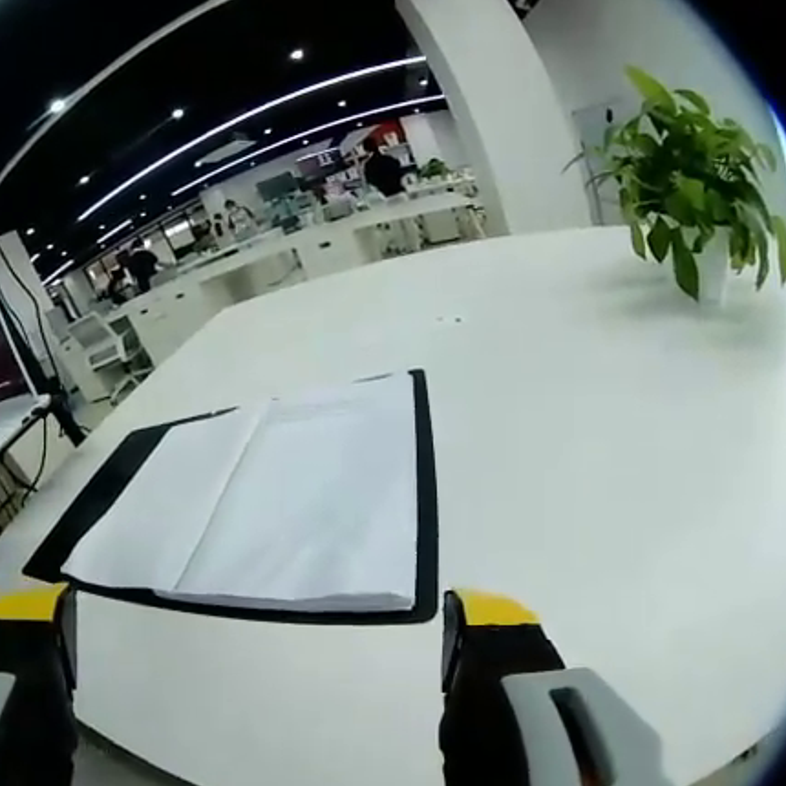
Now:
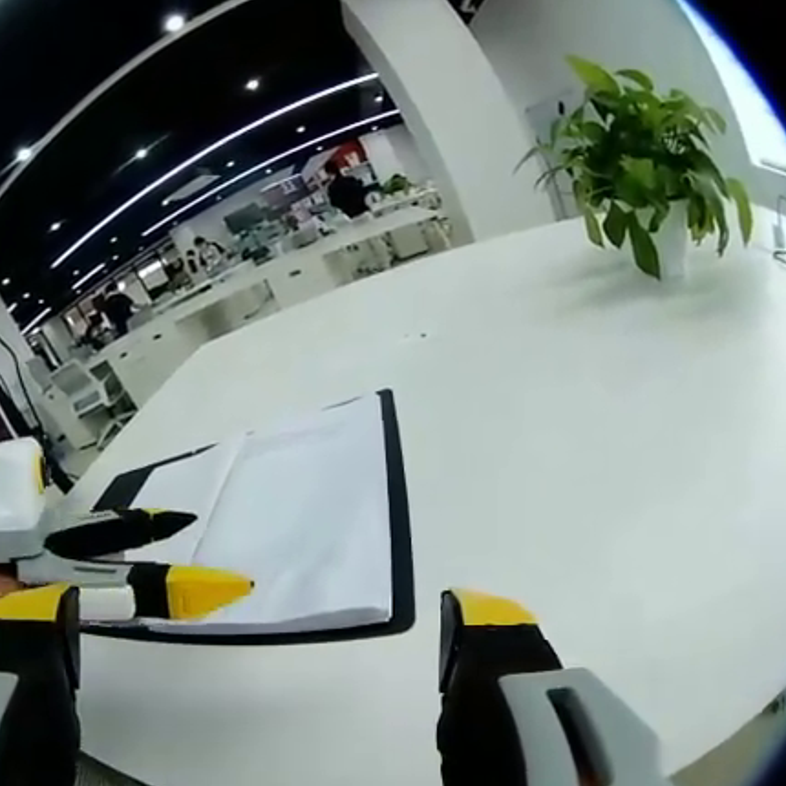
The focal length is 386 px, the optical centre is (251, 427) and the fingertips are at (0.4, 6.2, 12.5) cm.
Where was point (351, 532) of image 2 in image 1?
[376, 512]
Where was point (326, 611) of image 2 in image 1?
[345, 593]
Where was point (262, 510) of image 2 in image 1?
[283, 481]
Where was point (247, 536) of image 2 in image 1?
[267, 506]
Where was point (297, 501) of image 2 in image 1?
[320, 475]
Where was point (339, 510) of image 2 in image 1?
[364, 488]
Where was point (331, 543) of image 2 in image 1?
[355, 522]
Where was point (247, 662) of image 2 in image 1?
[260, 639]
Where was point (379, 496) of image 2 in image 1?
[407, 477]
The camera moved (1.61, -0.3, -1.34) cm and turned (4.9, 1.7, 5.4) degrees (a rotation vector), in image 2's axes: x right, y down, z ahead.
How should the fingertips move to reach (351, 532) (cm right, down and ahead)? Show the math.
Same point in image 1: (376, 512)
Lens distortion: too large to triangulate
Estimated depth ~ 28.9 cm
Right of the camera ~ 7.9 cm
Down from the camera ~ 8.2 cm
From the fingertips = (right, down, depth) - fingertips = (7.9, 8.2, 28.9) - (0.4, 6.2, 12.5) = (7.5, 2.0, 16.4) cm
Between the fingers? no
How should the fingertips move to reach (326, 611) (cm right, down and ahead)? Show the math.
Same point in image 1: (345, 593)
Lens distortion: too large to triangulate
Estimated depth ~ 23.3 cm
Right of the camera ~ 5.0 cm
Down from the camera ~ 12.2 cm
From the fingertips = (right, down, depth) - fingertips = (5.0, 12.2, 23.3) - (0.4, 6.2, 12.5) = (4.6, 6.0, 10.8) cm
Between the fingers? no
